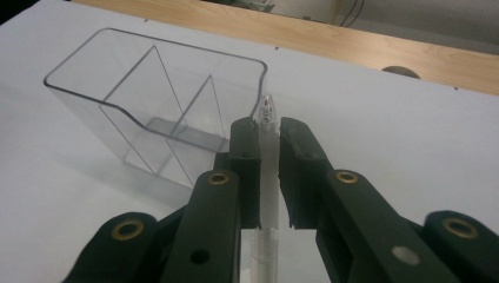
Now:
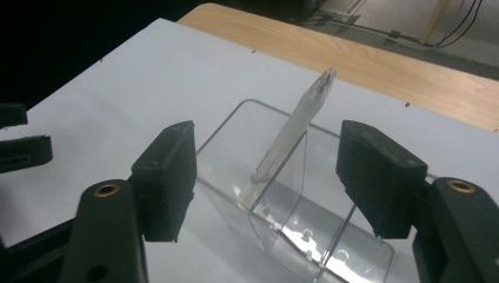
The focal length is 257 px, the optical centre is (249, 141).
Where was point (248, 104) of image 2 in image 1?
[106, 31]
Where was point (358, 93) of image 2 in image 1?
[237, 43]
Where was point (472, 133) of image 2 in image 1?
[323, 62]
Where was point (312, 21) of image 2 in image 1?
hidden
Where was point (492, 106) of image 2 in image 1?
[342, 45]
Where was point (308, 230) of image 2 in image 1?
hidden
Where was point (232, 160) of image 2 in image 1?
[100, 85]
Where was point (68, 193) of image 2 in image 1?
out of view
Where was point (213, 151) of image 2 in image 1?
[72, 70]
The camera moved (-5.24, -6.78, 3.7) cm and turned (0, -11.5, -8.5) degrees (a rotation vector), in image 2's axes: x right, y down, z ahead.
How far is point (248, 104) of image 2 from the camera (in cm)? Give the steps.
In image 1: (106, 31)
Lens distortion: small
Without the rotation = (106, 31) rotated by (0, 11.5, 8.5) degrees = (183, 25)
Shift in y = 25 - 104 = -79 px
Pixels from centre = 25 - 141 = -116 px
Depth = (focal length · move down - pixels from centre · move ahead) / shift = (257 · (-6.78) - (-116) · 3.7) / (-79) = (-1742.46 - (-429.2)) / (-79) = -1313.26 / (-79) = 16.6 cm
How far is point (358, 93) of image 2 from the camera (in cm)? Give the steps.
In image 1: (237, 43)
Lens distortion: small
Without the rotation = (237, 43) rotated by (0, 11.5, 8.5) degrees = (304, 45)
Shift in x = 304 - 358 = -54 px
Pixels from centre = 304 - 249 = 55 px
Depth = (focal length · move right - pixels from centre · move ahead) / shift = (257 · (-5.24) - 55 · 3.7) / (-54) = (-1346.68 - 203.5) / (-54) = -1550.18 / (-54) = 28.7 cm
